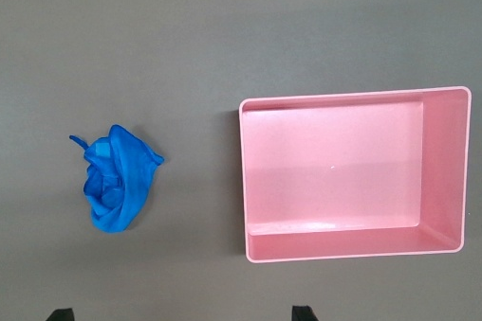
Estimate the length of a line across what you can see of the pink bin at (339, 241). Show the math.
Actual size ≈ 33.1 cm
Edges: (243, 180), (465, 169)
Size in the image = √((465 - 243)² + (180 - 169)²) = 222 px
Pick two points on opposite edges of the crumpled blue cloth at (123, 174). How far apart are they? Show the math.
Actual size ≈ 15.4 cm
Edges: (111, 127), (134, 217)
Size in the image = √((134 - 111)² + (217 - 127)²) = 93 px
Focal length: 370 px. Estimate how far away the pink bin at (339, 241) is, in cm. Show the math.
Distance from the camera = focal length × actual size / size in the image = 370 × 33.1 / 222 = 55.2 cm
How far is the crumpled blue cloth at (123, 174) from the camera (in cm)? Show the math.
Distance from the camera = focal length × actual size / size in the image = 370 × 15.4 / 93 = 61.3 cm
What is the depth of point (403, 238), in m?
0.598
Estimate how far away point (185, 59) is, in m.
0.605
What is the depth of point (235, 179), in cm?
63.2
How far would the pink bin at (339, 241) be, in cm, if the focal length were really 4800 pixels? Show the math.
Distance from the camera = focal length × actual size / size in the image = 4800 × 33.1 / 222 = 715.7 cm
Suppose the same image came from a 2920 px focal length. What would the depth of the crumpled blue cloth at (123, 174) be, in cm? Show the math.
Distance from the camera = focal length × actual size / size in the image = 2920 × 15.4 / 93 = 483.5 cm
